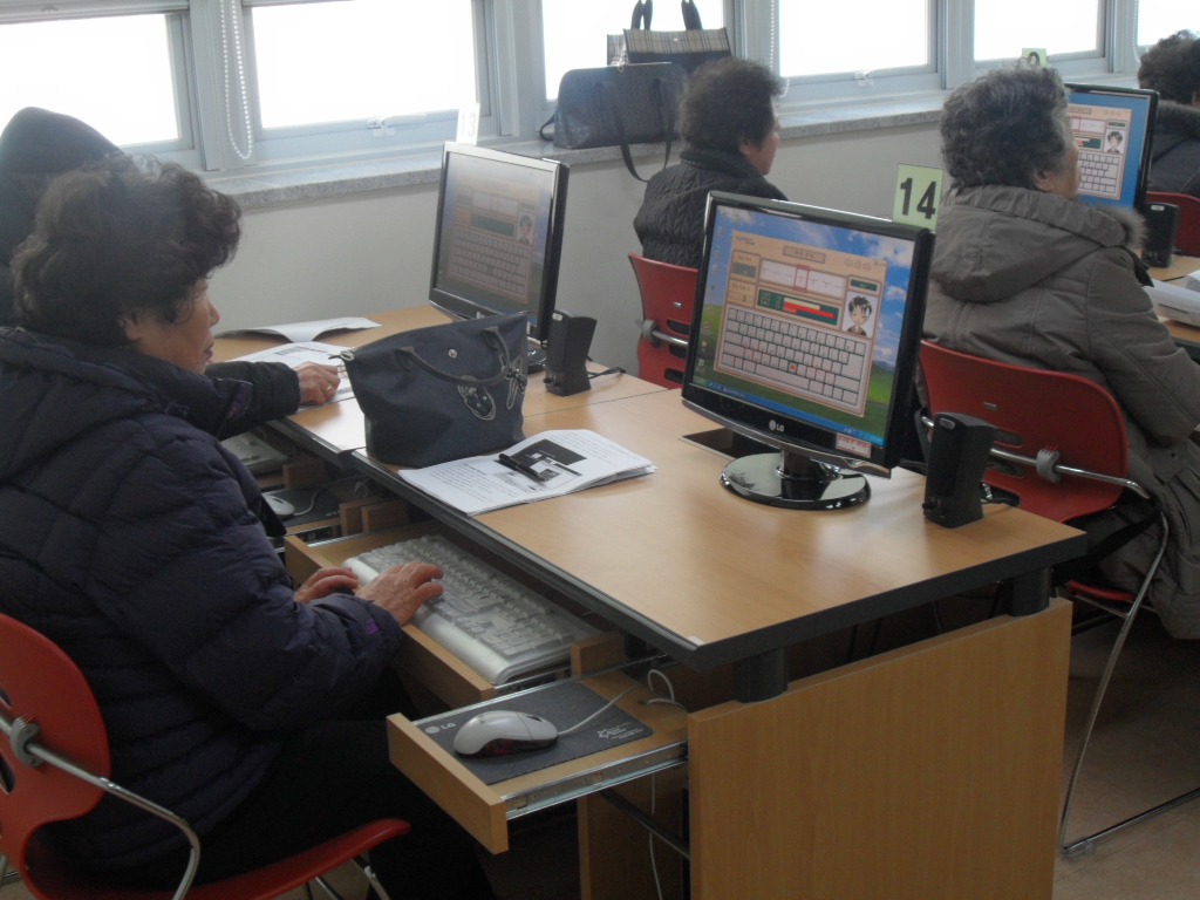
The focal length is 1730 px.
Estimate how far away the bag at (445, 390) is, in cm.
252.3
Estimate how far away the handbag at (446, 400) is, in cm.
252.3
